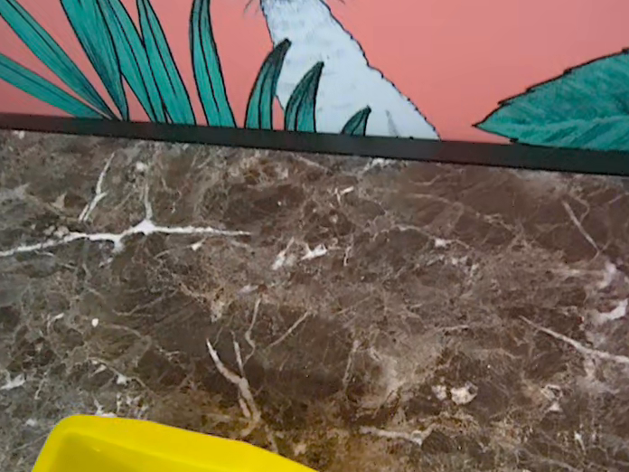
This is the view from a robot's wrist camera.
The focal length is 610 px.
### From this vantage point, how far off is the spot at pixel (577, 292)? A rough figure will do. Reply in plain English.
Looks like 15 inches.

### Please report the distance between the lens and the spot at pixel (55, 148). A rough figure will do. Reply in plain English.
Roughly 26 inches.

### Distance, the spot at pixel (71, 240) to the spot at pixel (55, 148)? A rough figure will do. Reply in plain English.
They're about 5 inches apart.

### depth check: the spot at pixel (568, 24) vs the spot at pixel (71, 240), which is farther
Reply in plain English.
The spot at pixel (71, 240) lies farther out.

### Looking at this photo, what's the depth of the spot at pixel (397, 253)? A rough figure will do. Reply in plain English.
17 inches or so.

